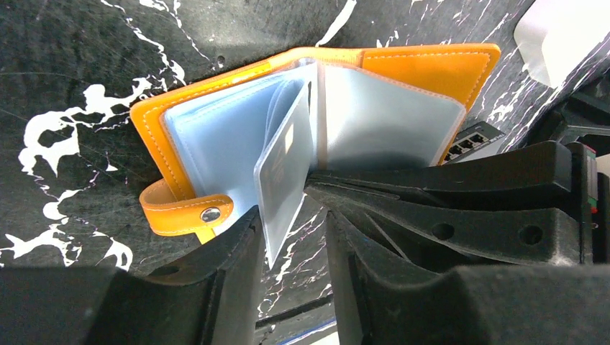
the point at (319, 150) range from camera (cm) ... 17.4
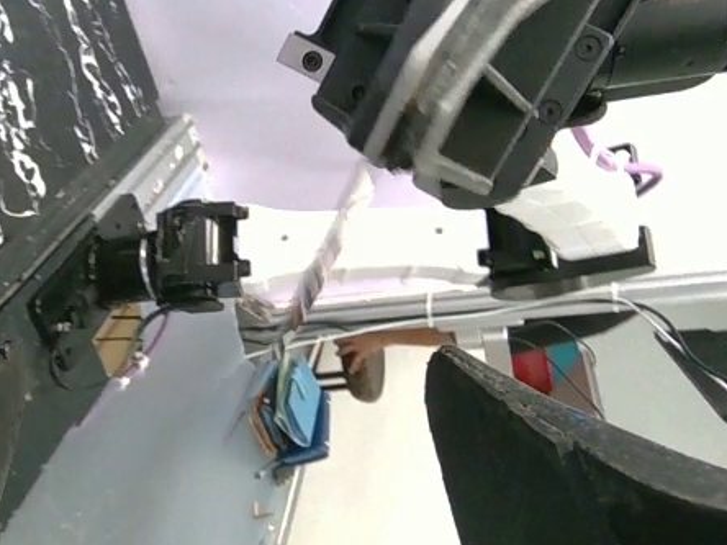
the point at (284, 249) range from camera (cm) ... 55.6
